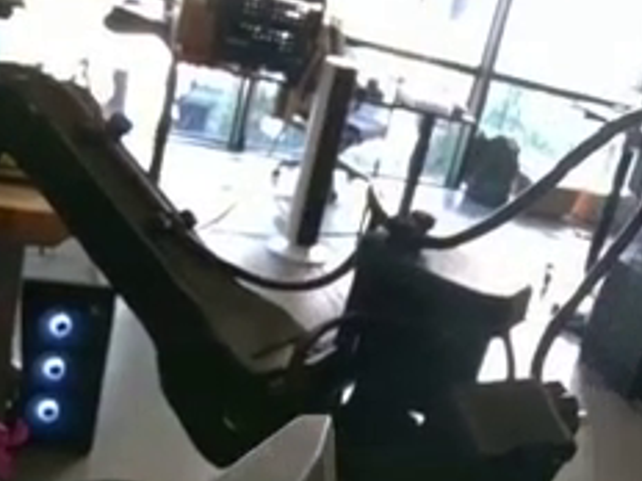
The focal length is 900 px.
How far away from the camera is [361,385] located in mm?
382

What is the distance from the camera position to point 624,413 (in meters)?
3.38

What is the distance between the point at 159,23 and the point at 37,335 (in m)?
2.38

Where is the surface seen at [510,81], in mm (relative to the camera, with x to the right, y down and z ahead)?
(1026, -851, 4814)

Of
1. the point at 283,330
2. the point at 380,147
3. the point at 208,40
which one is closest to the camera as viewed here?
the point at 283,330

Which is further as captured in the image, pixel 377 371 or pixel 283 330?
pixel 283 330

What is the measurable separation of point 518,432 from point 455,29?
4.65 metres

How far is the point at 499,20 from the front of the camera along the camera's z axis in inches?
187.71

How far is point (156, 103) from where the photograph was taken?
14.384ft

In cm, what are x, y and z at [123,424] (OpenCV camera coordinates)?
(-54.2, 51.4, 255.0)

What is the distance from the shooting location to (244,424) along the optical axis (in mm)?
404

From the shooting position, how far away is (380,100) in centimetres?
439.5

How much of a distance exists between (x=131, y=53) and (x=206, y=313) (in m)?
4.05

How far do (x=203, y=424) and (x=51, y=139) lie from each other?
0.16 meters

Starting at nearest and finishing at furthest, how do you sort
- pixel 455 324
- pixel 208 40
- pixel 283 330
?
1. pixel 455 324
2. pixel 283 330
3. pixel 208 40

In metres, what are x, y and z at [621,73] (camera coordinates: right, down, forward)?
(1.657, -0.923, 4.861)

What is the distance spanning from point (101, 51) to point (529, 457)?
4224mm

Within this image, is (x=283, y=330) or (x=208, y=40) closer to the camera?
(x=283, y=330)

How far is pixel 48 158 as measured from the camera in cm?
46.0

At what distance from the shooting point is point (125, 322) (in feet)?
10.46

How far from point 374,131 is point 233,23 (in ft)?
3.20

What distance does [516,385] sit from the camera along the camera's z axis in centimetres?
33.8

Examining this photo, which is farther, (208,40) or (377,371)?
(208,40)
